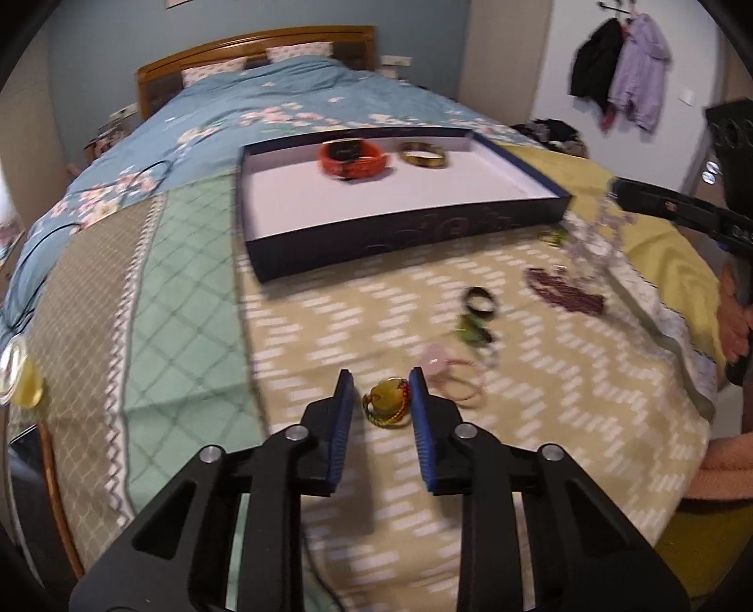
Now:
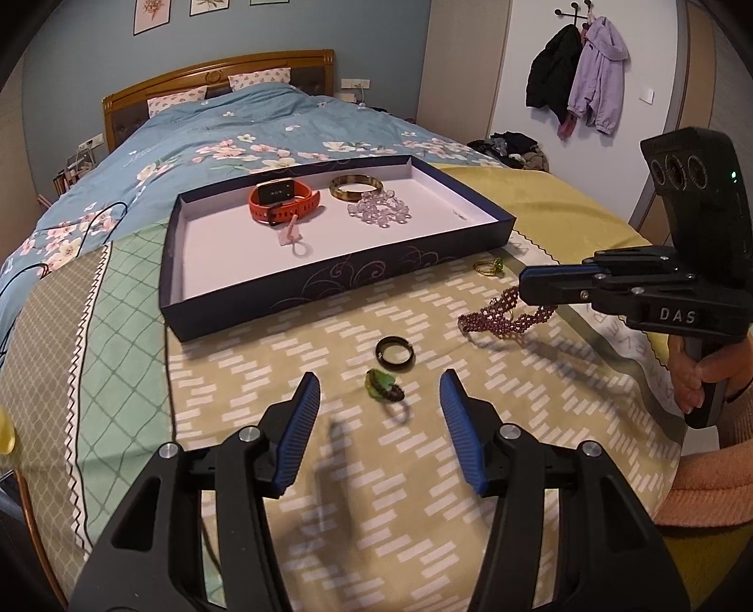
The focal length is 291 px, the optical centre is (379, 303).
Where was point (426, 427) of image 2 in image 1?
[511, 372]
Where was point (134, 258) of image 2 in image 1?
[192, 206]
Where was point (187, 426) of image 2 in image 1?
[267, 365]
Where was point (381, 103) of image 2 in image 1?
[421, 82]
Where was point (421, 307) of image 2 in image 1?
[497, 265]
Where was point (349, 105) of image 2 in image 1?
[391, 81]
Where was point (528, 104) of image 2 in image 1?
[570, 92]
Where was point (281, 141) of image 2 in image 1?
[326, 111]
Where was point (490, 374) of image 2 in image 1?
[560, 331]
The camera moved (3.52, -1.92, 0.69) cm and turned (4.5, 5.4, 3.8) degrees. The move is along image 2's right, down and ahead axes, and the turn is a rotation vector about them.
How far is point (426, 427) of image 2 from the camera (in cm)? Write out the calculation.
Same point in image 1: (511, 372)
Lens distortion: too large to triangulate
Depth by eye ~ 13.5 cm
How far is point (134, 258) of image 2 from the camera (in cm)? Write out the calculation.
Same point in image 1: (192, 206)
Lens distortion: too large to triangulate
Depth by eye ~ 20.6 cm
